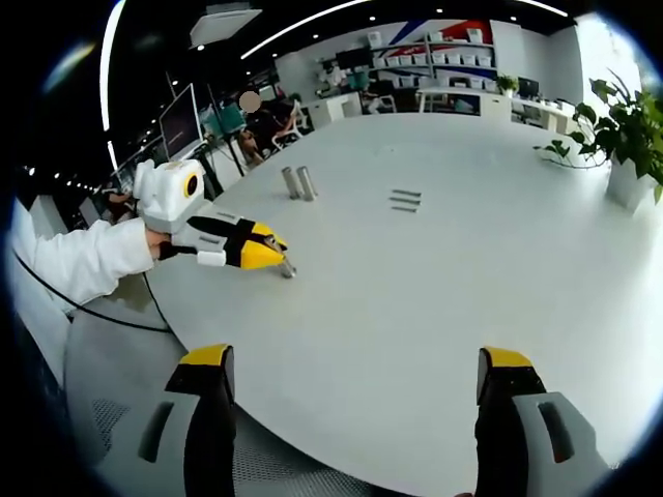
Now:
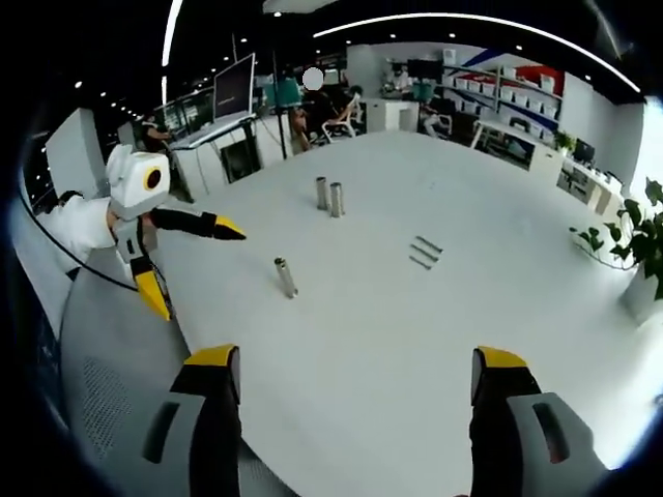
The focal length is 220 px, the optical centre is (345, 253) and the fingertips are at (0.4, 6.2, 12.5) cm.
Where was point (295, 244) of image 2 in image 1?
[281, 235]
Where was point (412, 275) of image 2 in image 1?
[398, 221]
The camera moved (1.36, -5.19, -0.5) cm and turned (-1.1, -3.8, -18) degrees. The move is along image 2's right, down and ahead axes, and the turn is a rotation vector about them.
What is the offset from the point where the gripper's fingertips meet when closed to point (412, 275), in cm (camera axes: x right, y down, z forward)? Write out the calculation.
Same point in image 1: (398, 221)
Lens distortion: small
With the camera's turn undone = (398, 221) rotated by (1.1, 3.8, 18) degrees = (422, 237)
Disparity in y = 237 − 275 = -38 px
Pixels from centre = 237 − 253 = -16 px
Depth = (focal length × move down − pixels from centre × move ahead) ÷ disparity = (220 × (-5.19) − (-16) × (-0.5)) ÷ (-38) = (-1141.8 − 8) ÷ (-38) = -1149.8 ÷ (-38) = 30.3 cm
Right of the camera ≈ 9.6 cm
Down from the camera ≈ 3.1 cm
Offset = (right, down, depth) − fingertips = (9.6, 3.1, 30.3) − (0.4, 6.2, 12.5) = (9.2, -3.1, 17.8) cm
Between the fingers? no
